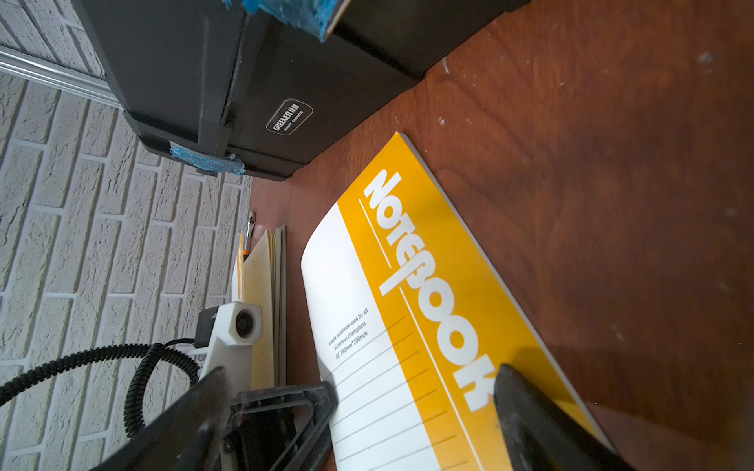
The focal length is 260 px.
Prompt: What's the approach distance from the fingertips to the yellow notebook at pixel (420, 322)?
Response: 37 mm along the approach axis.

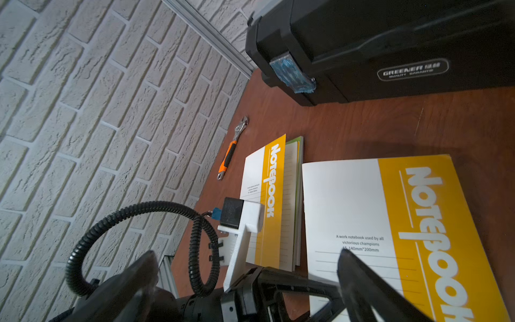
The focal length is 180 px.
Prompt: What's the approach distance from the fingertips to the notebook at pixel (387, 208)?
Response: 78 mm along the approach axis.

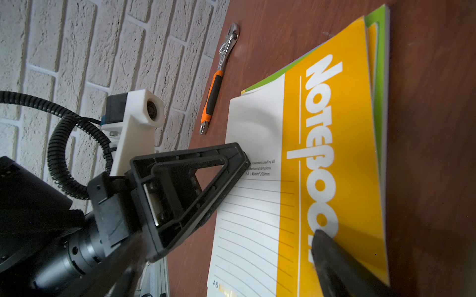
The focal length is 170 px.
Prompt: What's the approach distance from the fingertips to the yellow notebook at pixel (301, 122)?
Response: 65 mm along the approach axis.

